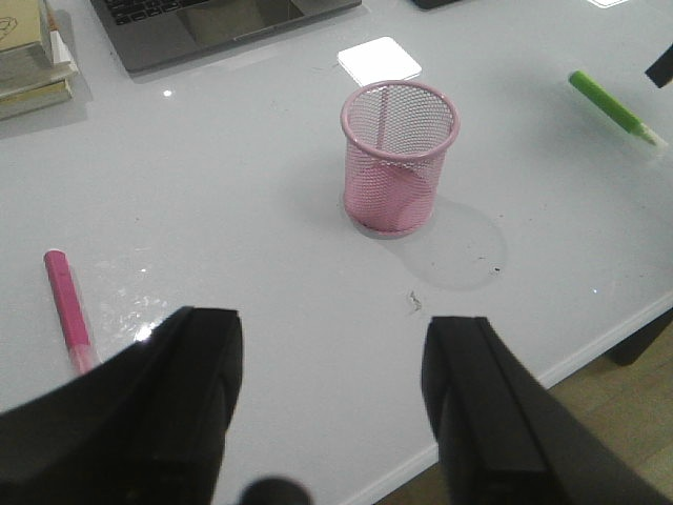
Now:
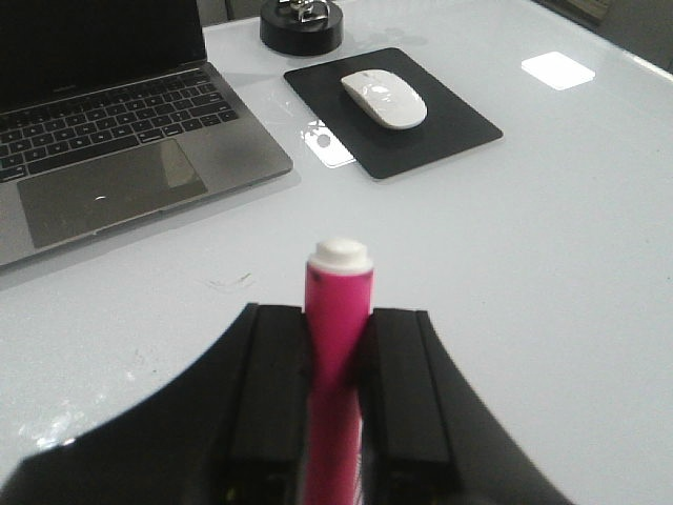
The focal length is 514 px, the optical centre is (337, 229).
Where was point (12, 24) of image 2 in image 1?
out of view
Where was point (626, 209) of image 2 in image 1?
[610, 24]
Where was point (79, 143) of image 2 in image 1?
out of view
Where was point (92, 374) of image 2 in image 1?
[249, 111]
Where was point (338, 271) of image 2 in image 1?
out of view
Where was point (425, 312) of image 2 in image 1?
on the gripper
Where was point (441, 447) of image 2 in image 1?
on the gripper
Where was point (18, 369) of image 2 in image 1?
[204, 109]
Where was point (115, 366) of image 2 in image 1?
[262, 108]
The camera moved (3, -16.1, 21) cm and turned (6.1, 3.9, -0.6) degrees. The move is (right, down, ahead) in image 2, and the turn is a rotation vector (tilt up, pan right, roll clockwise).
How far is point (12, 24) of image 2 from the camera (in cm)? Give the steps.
Same point in image 1: out of view, so can't triangulate
Depth ≈ 47.7 cm
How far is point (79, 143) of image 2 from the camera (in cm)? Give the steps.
Same point in image 1: out of view, so can't triangulate
Depth ≈ 47.9 cm
